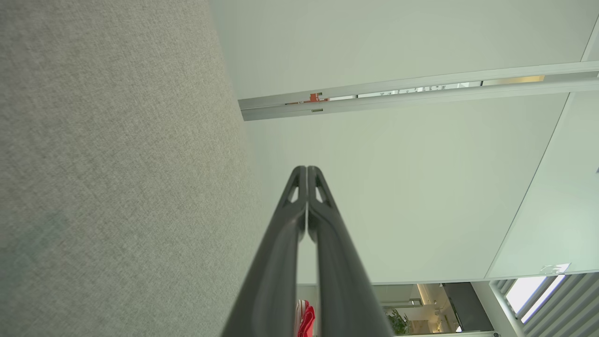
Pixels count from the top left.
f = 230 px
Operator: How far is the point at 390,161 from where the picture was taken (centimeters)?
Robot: 77.2
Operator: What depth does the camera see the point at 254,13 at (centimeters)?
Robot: 58.3
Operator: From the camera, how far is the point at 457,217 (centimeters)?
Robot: 87.0
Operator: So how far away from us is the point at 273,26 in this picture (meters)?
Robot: 0.596
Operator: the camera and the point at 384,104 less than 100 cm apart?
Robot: yes
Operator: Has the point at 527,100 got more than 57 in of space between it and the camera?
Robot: no
